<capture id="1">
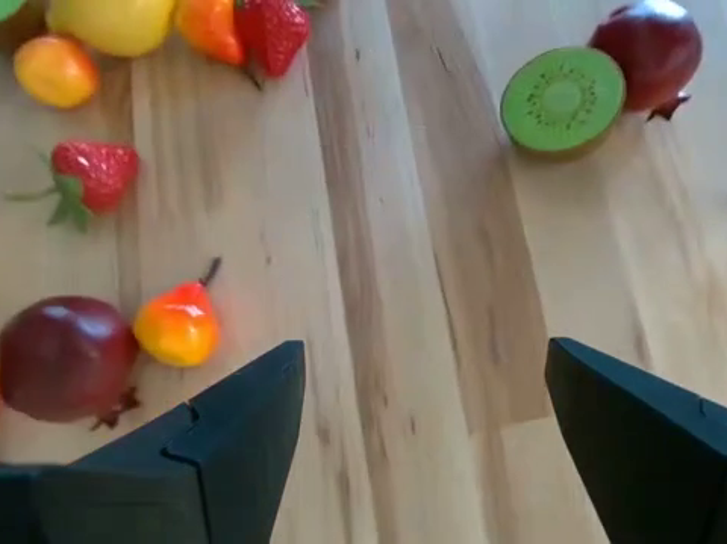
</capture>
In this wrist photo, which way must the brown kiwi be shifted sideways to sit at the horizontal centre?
right
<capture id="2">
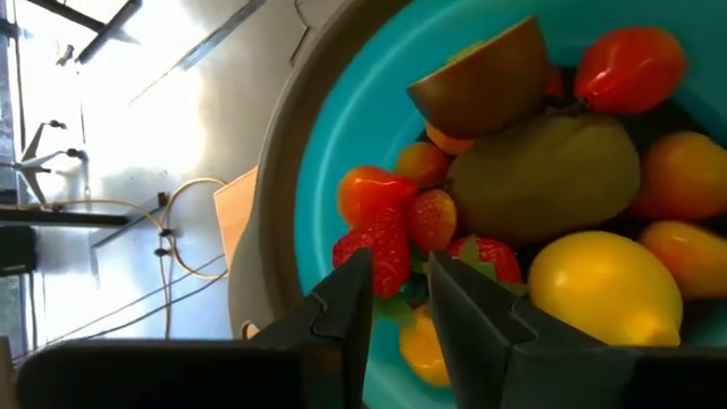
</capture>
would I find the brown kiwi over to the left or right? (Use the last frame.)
right
